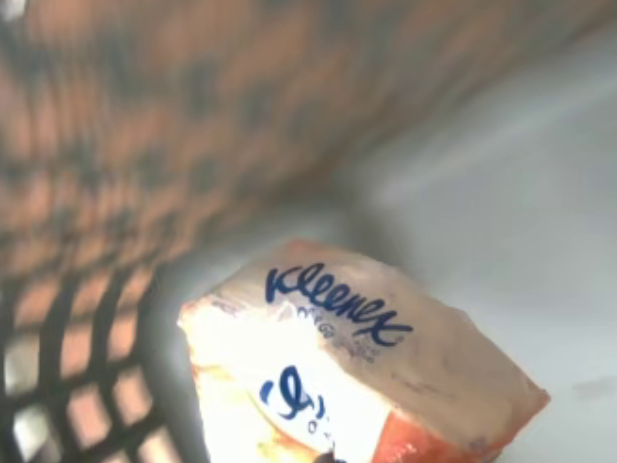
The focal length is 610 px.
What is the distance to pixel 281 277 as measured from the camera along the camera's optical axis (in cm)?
8.6

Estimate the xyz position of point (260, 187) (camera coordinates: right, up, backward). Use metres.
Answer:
(-0.019, 0.018, -0.265)

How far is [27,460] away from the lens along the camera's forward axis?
0.239m

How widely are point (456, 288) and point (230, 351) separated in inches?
7.73

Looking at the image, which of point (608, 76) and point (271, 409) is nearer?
point (271, 409)

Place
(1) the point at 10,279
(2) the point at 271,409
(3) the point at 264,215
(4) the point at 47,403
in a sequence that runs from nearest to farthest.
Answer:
1. (2) the point at 271,409
2. (1) the point at 10,279
3. (4) the point at 47,403
4. (3) the point at 264,215

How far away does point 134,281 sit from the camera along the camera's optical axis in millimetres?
281

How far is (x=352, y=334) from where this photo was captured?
7.5cm

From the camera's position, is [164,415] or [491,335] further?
[164,415]

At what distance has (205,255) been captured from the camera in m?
0.293

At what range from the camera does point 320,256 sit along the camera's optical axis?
9.1 centimetres

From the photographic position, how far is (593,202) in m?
0.241

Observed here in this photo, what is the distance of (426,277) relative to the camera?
27.4 cm

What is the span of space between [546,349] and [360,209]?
0.104 meters

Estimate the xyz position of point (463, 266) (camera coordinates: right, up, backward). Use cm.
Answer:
(6.9, -1.5, -26.6)

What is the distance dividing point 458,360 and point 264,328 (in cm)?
2.6

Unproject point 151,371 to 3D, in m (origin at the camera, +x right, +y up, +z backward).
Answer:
(-0.073, -0.066, -0.296)

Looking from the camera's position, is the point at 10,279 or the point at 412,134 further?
the point at 412,134

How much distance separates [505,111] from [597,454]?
0.154 m

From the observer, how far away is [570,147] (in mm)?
243

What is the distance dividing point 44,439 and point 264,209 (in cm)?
12.8

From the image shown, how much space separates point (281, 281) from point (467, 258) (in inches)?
7.66

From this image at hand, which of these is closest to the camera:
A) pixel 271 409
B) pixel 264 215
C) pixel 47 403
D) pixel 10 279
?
pixel 271 409
